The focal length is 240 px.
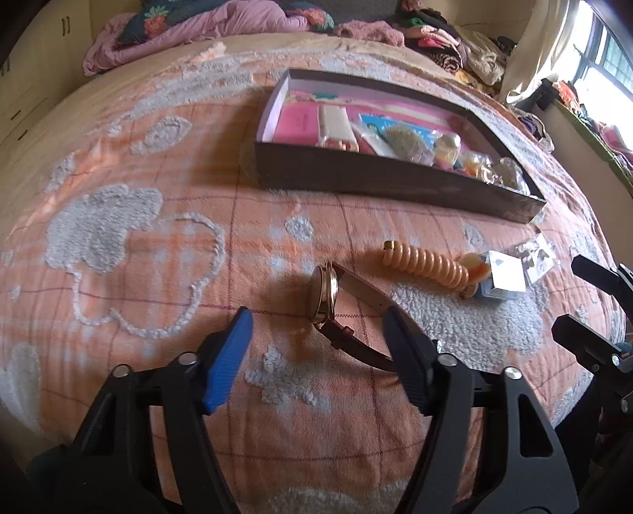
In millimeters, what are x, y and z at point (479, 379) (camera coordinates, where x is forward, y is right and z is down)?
(63, 58, 45)

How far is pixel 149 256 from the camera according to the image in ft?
0.432

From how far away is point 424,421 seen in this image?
10.2cm

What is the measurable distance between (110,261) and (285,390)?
0.145 meters

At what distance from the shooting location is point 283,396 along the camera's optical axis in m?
0.105

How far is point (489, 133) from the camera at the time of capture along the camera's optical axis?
0.261 meters

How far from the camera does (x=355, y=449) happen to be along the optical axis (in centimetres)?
9.3

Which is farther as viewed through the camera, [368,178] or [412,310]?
[368,178]

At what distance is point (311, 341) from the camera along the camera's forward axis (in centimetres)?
12.1

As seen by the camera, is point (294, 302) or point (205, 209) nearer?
point (294, 302)

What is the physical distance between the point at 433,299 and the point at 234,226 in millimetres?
137

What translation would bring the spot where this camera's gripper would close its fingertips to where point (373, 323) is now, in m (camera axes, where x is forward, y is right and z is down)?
(0.000, 0.033, 0.006)

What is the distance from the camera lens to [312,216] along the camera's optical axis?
0.163 m

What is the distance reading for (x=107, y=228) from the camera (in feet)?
0.452

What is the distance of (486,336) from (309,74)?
0.367 metres

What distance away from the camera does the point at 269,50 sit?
511 mm

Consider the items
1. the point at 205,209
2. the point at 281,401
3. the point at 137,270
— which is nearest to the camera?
the point at 281,401

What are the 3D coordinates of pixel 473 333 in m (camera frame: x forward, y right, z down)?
(0.132, 0.105, 0.055)

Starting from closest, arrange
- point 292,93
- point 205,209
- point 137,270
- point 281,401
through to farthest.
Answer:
point 281,401 → point 137,270 → point 205,209 → point 292,93

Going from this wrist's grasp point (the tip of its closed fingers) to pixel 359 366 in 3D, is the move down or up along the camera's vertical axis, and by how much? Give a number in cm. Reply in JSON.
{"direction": "down", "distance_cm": 2.6}

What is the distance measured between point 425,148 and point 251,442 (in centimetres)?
25.3

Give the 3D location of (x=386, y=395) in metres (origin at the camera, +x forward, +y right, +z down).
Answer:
(0.110, 0.038, 0.077)

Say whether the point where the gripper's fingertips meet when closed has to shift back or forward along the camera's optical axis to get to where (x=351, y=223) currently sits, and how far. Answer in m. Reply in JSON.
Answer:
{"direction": "forward", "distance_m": 0.033}

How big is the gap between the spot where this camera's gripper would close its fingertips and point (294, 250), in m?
0.042

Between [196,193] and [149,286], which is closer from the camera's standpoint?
[149,286]

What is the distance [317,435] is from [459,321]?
112 mm

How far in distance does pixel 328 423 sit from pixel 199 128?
11.10 inches
